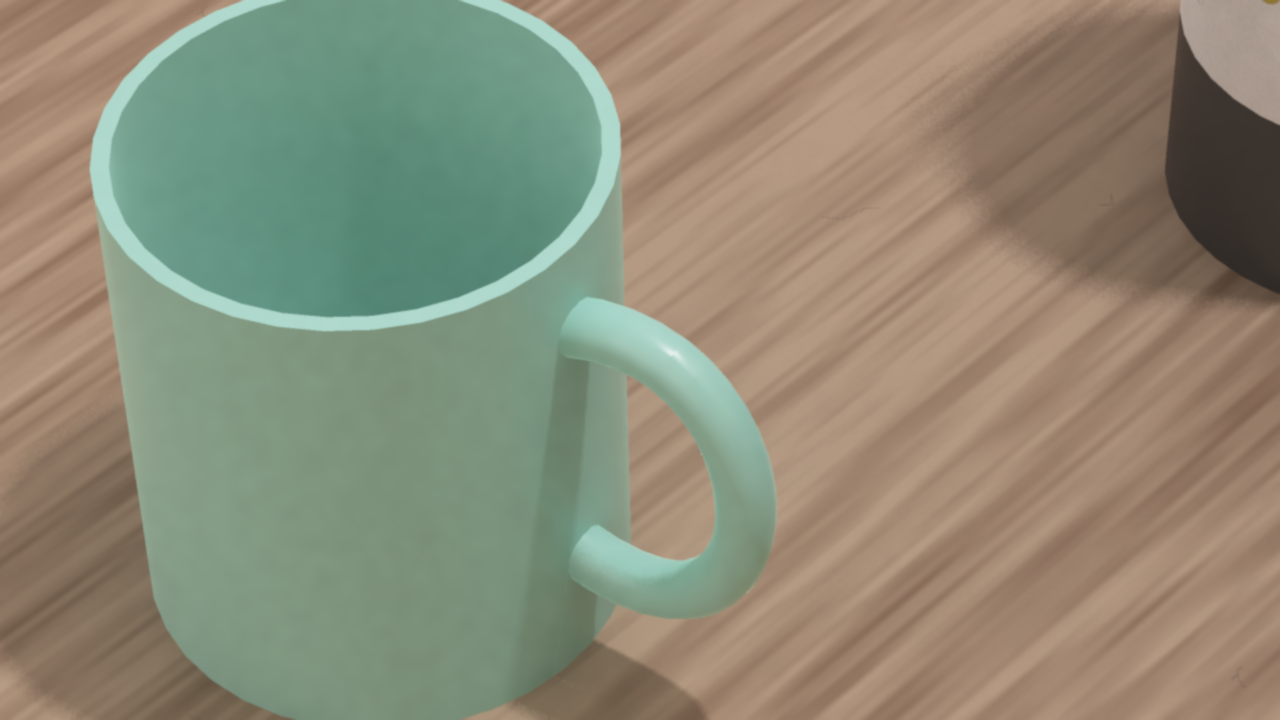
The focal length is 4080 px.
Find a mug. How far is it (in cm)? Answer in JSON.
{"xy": [405, 435], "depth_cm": 64.1}
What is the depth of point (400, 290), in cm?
73.1
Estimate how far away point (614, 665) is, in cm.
69.9
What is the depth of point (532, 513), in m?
0.667
